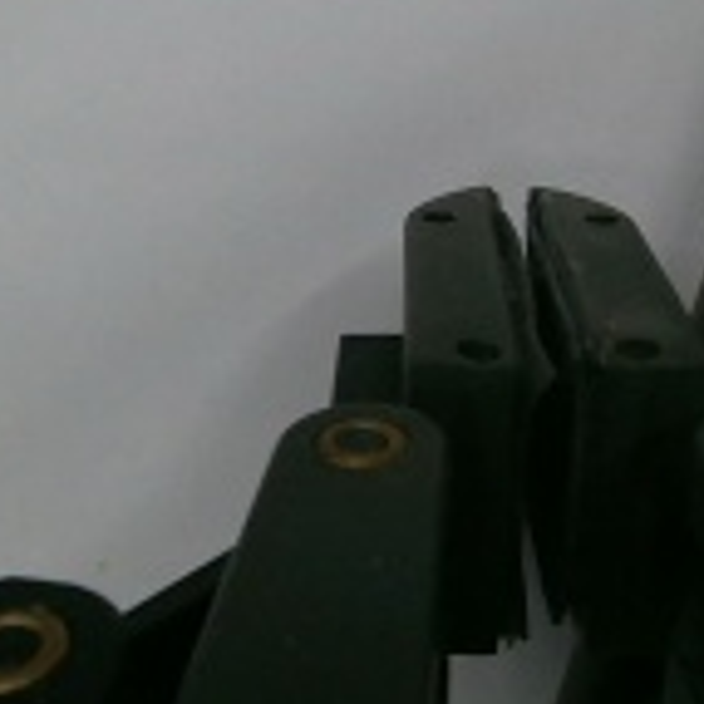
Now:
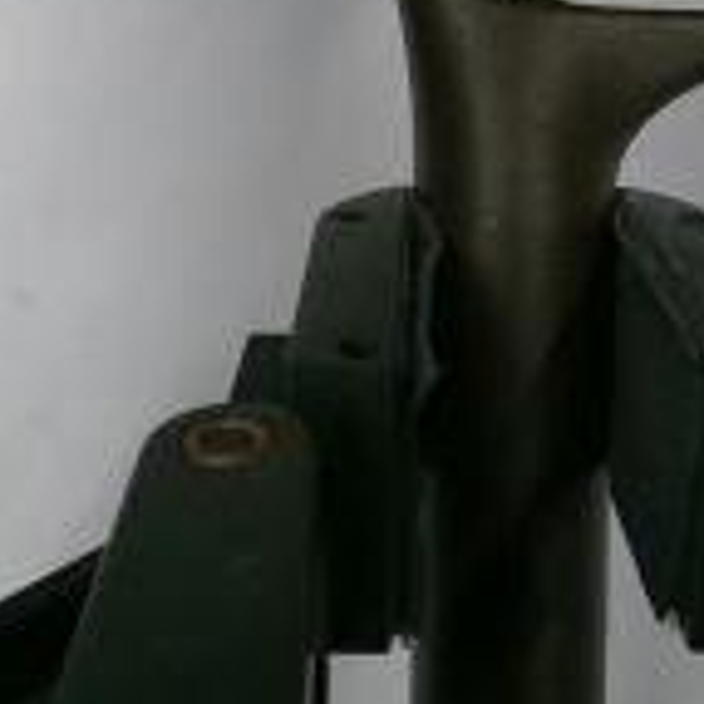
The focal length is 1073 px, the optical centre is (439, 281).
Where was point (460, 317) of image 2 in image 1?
moved
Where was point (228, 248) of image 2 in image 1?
out of view
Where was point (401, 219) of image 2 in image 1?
on the gripper
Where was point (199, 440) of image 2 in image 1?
on the gripper
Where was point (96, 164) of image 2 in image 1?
out of view
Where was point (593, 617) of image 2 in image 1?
on the gripper
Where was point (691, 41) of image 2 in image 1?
moved
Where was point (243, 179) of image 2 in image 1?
out of view
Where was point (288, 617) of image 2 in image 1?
on the gripper
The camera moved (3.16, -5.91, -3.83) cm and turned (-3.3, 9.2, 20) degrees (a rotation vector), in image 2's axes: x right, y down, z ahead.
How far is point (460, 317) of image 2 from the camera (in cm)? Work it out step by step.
Match in image 1: it moved, so can't triangulate
Depth by eye ≈ 9.4 cm
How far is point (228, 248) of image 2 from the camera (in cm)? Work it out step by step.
Match in image 1: out of view, so can't triangulate
Depth by eye ≈ 16.7 cm
